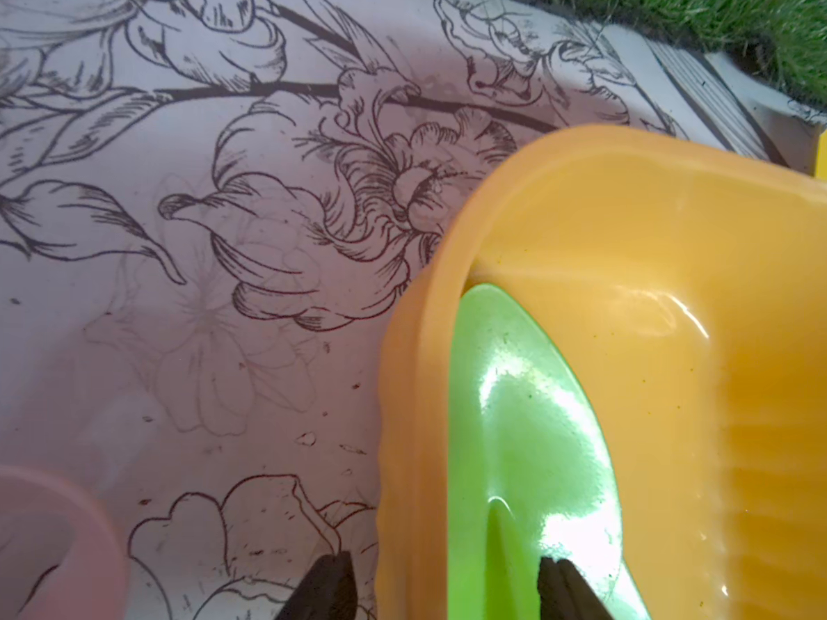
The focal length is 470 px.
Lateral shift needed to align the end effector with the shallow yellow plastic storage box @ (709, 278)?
Probably 3 in right.
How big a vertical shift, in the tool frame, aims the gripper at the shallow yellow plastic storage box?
About 1 in up.
